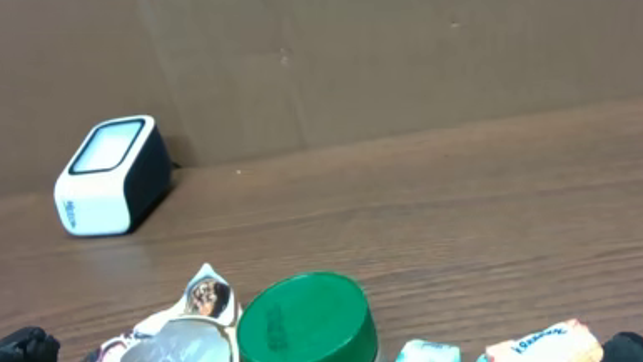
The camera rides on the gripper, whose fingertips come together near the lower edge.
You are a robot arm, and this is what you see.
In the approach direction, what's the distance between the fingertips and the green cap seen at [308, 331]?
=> 12.5 centimetres
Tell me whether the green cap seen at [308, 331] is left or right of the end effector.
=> left
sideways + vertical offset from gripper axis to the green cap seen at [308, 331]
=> left by 1.7 centimetres and down by 10.7 centimetres
